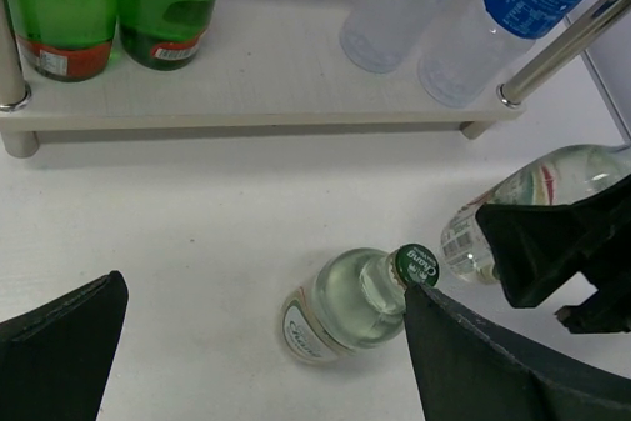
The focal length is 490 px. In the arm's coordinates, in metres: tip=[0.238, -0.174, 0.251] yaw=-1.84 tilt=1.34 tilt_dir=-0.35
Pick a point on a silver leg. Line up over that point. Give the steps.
Silver leg: pixel (19, 144)
Spot straight below the gripper: (160, 388)
Error right in the picture: about -0.130 m
Error up in the picture: about 0.166 m
Picture right, in the arm's axes = (cos(yaw), sin(yaw)) = (cos(-1.84), sin(-1.84)) = (-0.266, -0.964)
Picture up, in the arm's axes = (-sin(yaw), cos(yaw)) = (0.964, -0.266)
Move = error right * picture right + error up * picture up = -0.130 * (-0.266, -0.964) + 0.166 * (0.964, -0.266) = (0.195, 0.081) m
Goal = tip + move = (0.238, -0.174) + (0.195, 0.081) = (0.433, -0.093) m
Length of the move = sqrt(0.195^2 + 0.081^2) = 0.211 m
Lined up before the move (within 0.02 m)? 0.211 >= 0.02, so no
